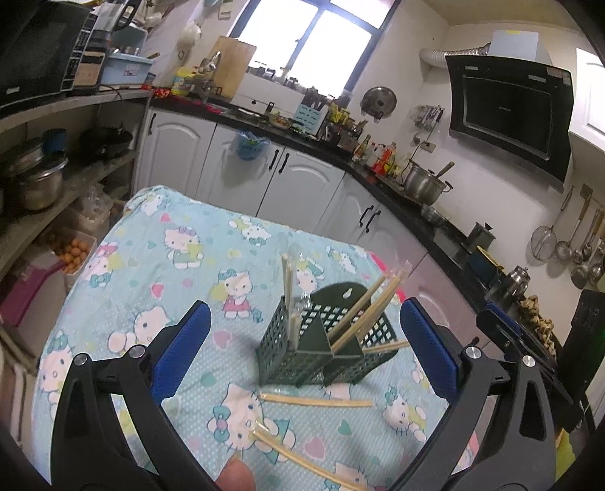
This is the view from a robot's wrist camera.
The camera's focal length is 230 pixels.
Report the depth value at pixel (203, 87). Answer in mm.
Roughly 1234 mm from the viewpoint.
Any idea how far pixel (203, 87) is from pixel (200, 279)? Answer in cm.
Straight line: 148.2 cm.
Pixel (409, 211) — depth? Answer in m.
Estimated at 0.916 m.
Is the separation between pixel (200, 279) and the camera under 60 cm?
yep
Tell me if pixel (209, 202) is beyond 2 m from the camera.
nope
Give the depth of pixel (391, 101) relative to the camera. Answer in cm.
159.3 cm, roughly.
